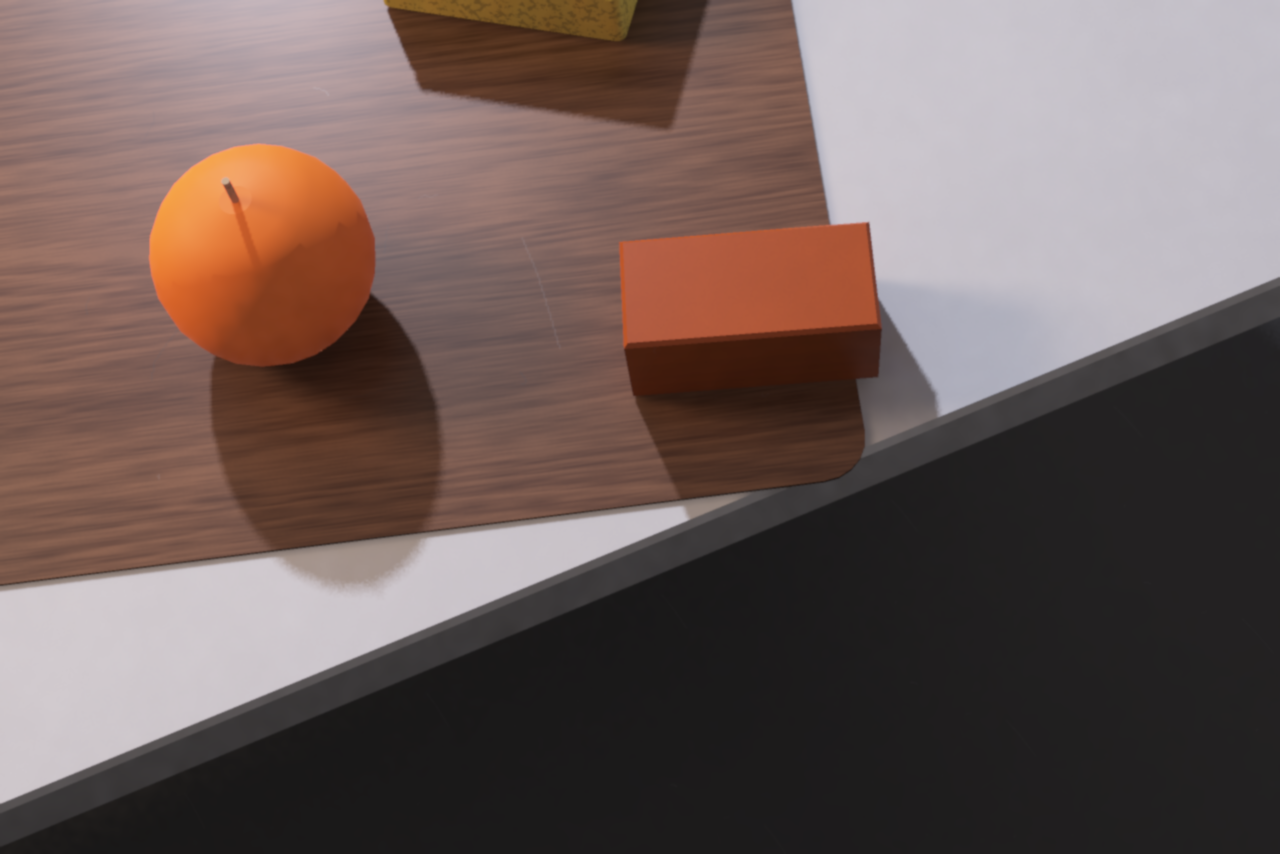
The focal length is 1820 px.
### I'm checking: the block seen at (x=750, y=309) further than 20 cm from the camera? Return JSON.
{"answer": true}

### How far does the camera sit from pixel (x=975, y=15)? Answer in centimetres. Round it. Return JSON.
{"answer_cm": 62}

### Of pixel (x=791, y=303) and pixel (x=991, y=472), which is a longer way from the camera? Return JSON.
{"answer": "pixel (x=991, y=472)"}

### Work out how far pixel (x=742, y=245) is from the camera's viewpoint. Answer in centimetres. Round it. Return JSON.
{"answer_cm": 55}

